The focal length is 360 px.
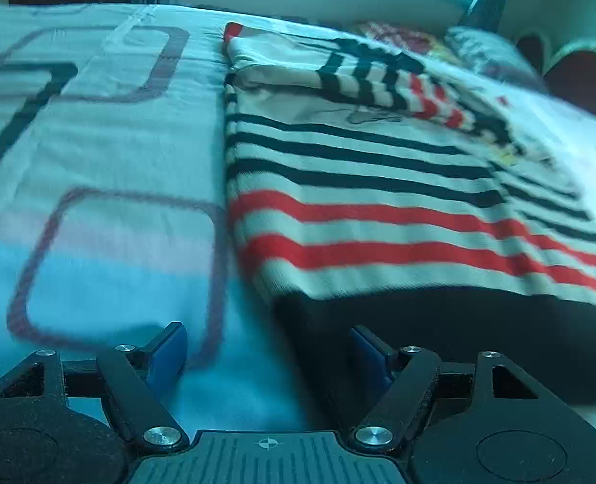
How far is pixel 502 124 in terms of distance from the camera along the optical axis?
0.419m

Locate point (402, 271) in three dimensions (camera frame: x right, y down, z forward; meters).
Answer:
(0.062, 0.017, 0.210)

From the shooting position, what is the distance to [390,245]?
0.222 metres

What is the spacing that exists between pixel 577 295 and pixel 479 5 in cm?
220.3

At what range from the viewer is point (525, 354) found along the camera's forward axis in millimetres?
186

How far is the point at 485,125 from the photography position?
0.394m

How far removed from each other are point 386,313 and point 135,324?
127 millimetres

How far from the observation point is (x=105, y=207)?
0.653 ft

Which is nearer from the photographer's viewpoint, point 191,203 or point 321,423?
point 321,423

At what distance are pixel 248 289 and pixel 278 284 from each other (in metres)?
0.017

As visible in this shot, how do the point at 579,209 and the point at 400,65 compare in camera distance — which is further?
the point at 400,65

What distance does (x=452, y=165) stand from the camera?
306 millimetres

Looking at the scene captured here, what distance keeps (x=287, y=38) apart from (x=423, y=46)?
4.238 feet

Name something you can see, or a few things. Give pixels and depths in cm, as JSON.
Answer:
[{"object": "striped sweater", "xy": [389, 211], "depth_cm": 24.4}, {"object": "patterned bedsheet", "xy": [51, 163], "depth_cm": 21.3}]

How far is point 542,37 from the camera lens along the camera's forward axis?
1.592 metres

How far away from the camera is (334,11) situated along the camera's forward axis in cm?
169.8

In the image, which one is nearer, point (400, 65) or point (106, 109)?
point (106, 109)

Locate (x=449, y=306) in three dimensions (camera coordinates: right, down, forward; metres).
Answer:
(0.090, 0.038, 0.199)
